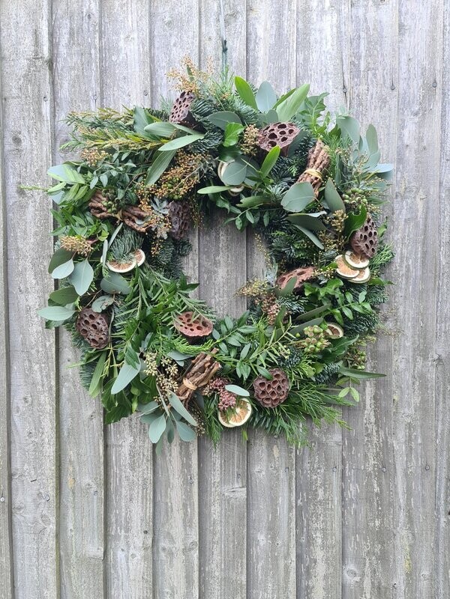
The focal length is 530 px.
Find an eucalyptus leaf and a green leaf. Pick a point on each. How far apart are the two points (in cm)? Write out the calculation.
Eucalyptus leaf: at (181, 142), depth ≈ 69.9 cm
Green leaf: at (97, 376), depth ≈ 74.7 cm
Gap across the image ≈ 33.9 cm
Depth gap = 74.7 - 69.9 = 4.8 cm
Total distance = √(gap across the image² + depth gap²) = √(33.9² + 4.8²) = 34.2 cm
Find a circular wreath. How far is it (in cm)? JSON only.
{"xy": [151, 244], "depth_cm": 76.4}
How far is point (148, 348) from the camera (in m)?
0.729
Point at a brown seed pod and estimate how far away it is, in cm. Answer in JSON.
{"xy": [271, 388], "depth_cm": 71.2}
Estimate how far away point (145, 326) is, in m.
0.725
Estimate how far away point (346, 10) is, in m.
0.783
